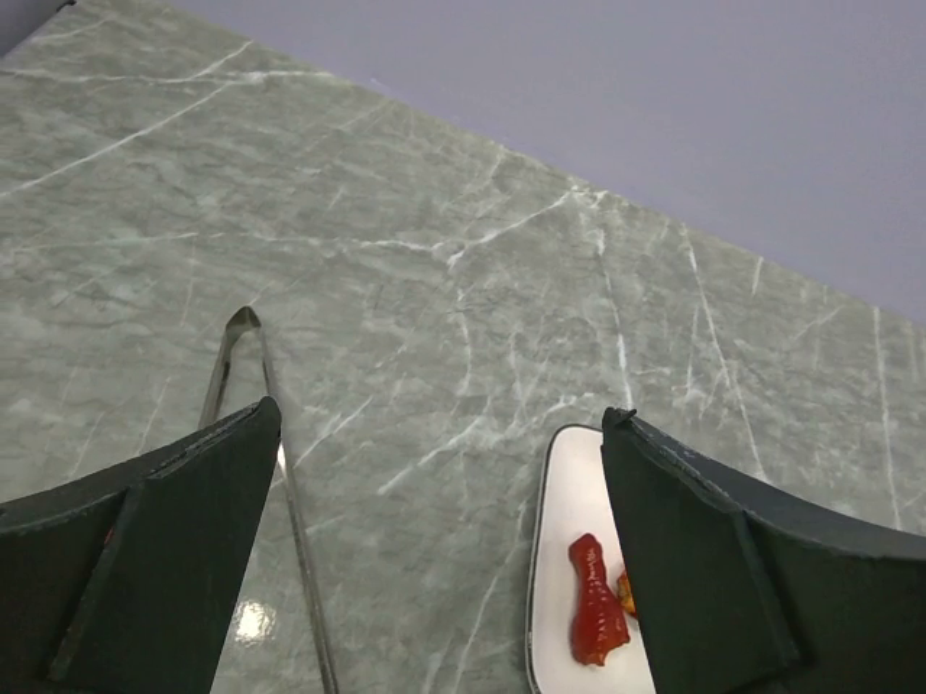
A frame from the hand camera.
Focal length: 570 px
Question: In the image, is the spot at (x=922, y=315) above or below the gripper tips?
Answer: above

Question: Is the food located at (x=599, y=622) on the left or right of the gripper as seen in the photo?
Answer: right

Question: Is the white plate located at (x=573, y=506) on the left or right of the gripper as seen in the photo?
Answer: right

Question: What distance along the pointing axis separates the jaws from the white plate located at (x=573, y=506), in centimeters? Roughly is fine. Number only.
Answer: 6

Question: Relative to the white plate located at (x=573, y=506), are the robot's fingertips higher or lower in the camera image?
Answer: higher

